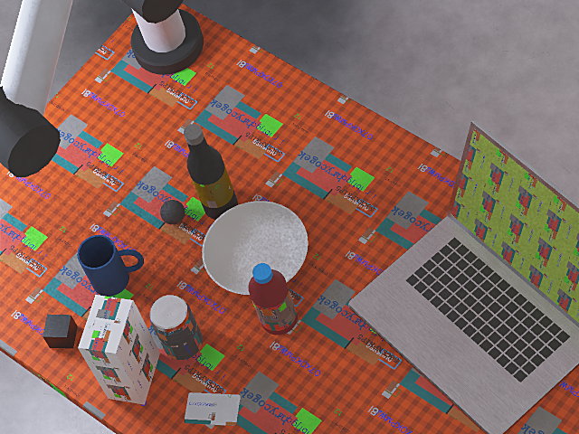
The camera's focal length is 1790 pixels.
Looking at this photo, what's the depth of the card located at 212,409? Roughly is fine.
roughly 9 feet
Can you tell if the mug located at 106,265 is closer to the camera than the spot at pixel 305,62?
yes
I need the actual distance from the mug located at 106,265 to the card located at 212,409, not the on-screen one. Roughly is fine.
roughly 1 foot
Depth of the bottle located at 272,300 from the viewer? Roughly is fine.
roughly 9 feet
I'd like the distance from the camera to the spot at pixel 446,65. Roughly is fine.
roughly 13 feet
camera to the spot at pixel 413,345 distance pls
Roughly is fine.
roughly 9 feet
Is the spot at pixel 483,135 farther from the camera than the spot at pixel 453,142?
no
